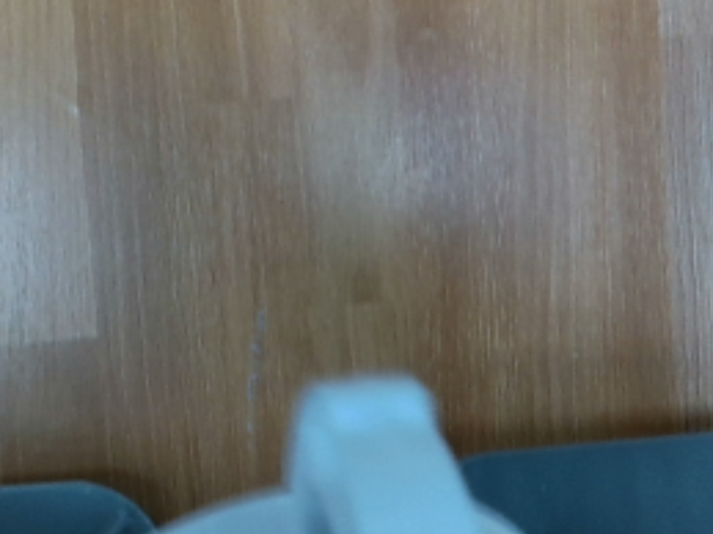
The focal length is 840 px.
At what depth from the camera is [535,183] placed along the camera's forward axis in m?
0.22

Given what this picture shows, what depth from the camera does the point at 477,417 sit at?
219 mm

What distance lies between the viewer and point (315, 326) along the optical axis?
0.713 feet

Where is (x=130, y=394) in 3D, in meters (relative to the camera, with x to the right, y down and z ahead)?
(-0.058, 0.033, 0.217)

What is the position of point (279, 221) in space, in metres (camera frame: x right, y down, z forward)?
(-0.020, -0.012, 0.216)

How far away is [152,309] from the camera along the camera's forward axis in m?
0.22

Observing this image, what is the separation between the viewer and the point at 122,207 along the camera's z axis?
0.704 feet

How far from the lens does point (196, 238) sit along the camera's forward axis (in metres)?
0.21

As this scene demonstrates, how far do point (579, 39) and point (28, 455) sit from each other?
177 millimetres

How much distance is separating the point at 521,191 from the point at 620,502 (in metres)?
0.08

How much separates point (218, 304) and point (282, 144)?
0.145 feet

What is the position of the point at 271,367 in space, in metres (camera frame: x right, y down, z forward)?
(-0.022, 0.026, 0.217)

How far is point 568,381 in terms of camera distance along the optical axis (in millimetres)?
219

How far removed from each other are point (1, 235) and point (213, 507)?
0.09 metres

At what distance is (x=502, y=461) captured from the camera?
0.20 m

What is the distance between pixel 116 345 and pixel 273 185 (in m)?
0.06

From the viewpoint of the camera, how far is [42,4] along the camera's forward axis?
0.697ft

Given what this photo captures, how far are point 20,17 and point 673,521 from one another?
201 millimetres
